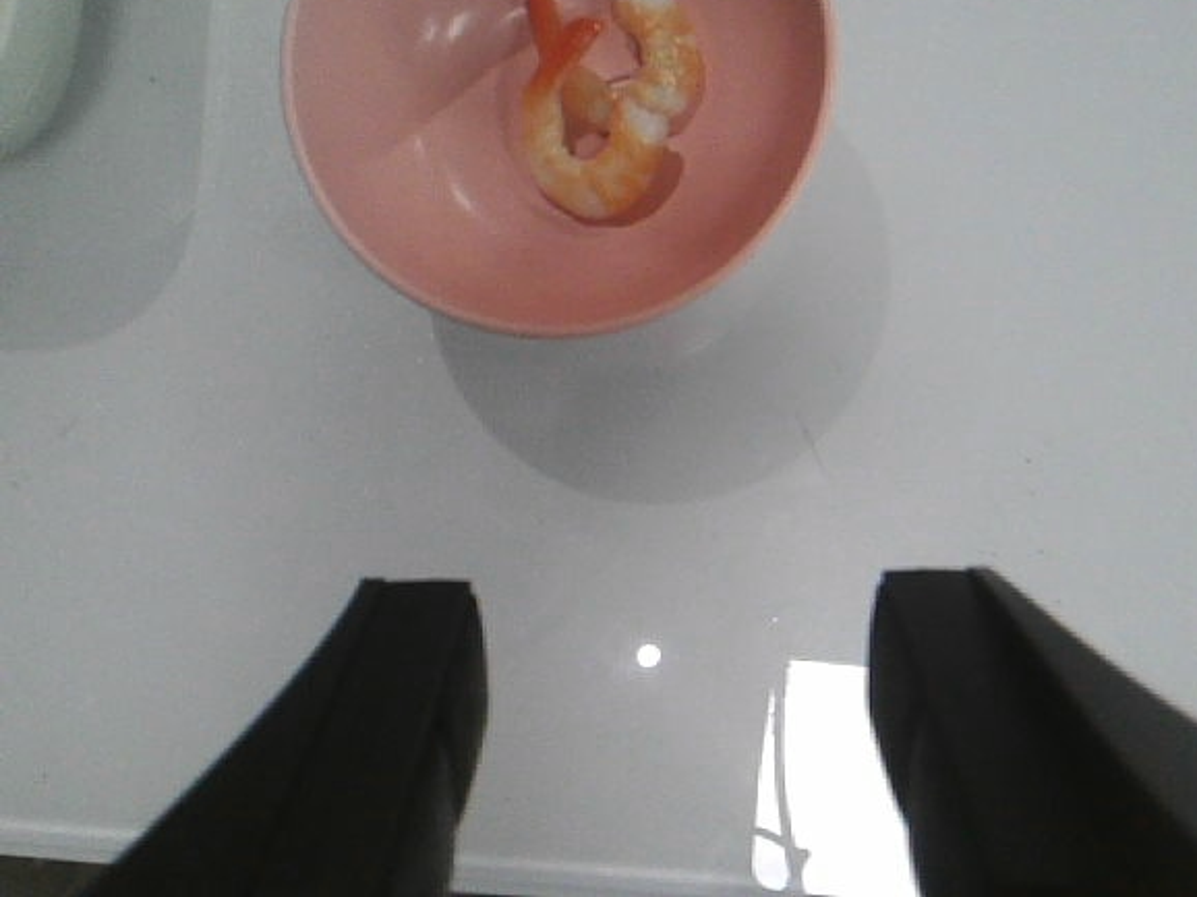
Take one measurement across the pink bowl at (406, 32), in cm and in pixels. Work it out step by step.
Physical size ≈ 13.0 cm
Opposite edges: (286, 119), (825, 119)
Size in the image = 825 - 286 = 539 px
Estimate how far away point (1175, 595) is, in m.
0.289
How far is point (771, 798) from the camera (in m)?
0.290
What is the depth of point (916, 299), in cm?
29.9
